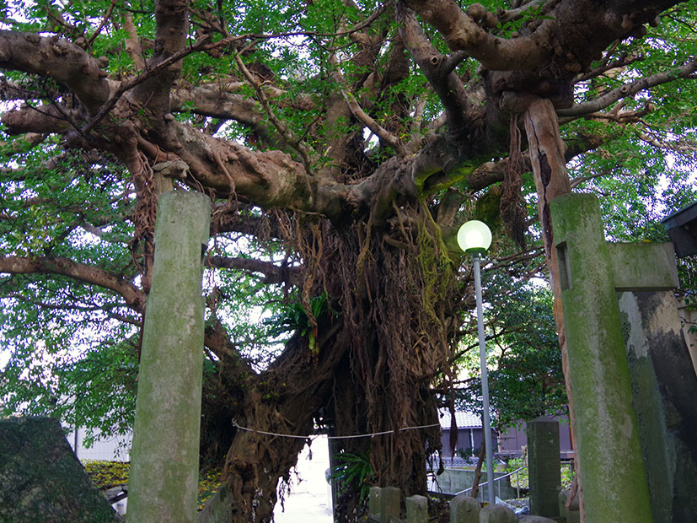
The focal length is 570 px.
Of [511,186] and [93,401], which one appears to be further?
[93,401]

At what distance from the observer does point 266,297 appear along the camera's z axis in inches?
466

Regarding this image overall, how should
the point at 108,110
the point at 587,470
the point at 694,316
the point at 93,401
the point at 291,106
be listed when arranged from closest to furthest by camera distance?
the point at 587,470 < the point at 108,110 < the point at 291,106 < the point at 93,401 < the point at 694,316

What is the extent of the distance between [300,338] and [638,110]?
5.70 m

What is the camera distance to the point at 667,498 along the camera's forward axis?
4961mm

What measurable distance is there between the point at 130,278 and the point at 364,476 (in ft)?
15.4

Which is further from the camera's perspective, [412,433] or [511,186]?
[412,433]

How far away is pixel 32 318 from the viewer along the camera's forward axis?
911 centimetres

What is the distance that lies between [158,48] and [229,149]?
1.80 metres

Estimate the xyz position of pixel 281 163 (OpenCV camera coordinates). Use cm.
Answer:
(-81, -119, 686)

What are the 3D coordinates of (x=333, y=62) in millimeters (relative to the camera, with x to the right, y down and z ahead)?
(-185, -2416, 6890)

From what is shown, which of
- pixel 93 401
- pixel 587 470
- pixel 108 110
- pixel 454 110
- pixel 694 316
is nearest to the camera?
pixel 587 470

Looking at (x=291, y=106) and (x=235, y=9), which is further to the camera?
(x=291, y=106)

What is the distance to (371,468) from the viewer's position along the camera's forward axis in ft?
26.2

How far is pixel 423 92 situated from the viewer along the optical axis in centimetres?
757

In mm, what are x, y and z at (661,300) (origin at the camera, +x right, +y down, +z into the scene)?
(3067, 385, 5618)

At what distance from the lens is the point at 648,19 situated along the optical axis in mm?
3993

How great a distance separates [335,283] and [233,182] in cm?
321

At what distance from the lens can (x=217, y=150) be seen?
614 cm

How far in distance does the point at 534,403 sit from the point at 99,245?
289 inches

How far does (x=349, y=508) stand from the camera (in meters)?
8.57

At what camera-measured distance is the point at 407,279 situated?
305 inches

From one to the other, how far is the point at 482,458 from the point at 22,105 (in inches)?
264
